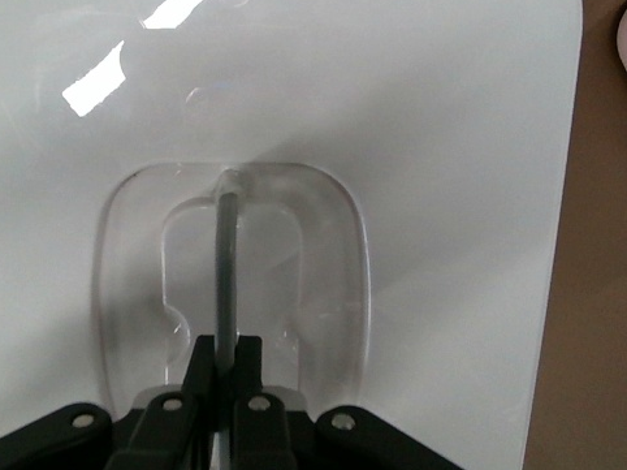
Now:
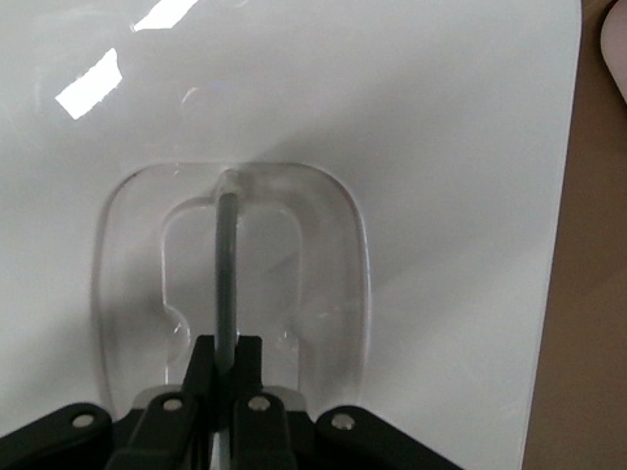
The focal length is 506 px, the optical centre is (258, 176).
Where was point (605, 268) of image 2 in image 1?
[613, 270]
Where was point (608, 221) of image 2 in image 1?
[618, 223]
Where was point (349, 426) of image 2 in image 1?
on the gripper
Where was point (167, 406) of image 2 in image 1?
on the gripper
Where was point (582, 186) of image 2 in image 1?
[593, 187]
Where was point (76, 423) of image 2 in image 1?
on the gripper
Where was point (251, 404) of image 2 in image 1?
on the gripper
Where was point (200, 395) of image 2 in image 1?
on the gripper
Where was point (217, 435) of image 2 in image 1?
on the gripper
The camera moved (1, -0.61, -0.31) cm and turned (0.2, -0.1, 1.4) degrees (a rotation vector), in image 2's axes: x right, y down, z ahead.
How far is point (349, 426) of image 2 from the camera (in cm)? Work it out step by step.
Match in image 1: it moves with the camera, so can't triangulate
Estimated depth ≈ 10.7 cm
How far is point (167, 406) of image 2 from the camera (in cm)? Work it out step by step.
Match in image 1: it moves with the camera, so can't triangulate
Estimated depth ≈ 11.6 cm
